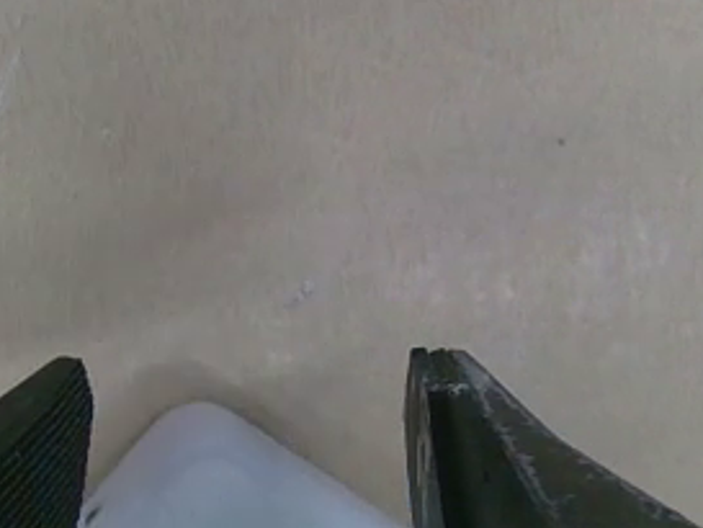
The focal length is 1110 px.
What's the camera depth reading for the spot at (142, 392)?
About 19.3 cm
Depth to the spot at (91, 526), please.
About 18.6 cm
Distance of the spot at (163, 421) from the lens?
About 18.9 cm
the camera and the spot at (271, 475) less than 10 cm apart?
No
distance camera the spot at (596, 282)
About 21.1 cm
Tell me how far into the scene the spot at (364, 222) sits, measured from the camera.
About 19.5 cm
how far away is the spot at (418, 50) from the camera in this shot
About 18.8 cm
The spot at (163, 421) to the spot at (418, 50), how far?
About 7.7 cm
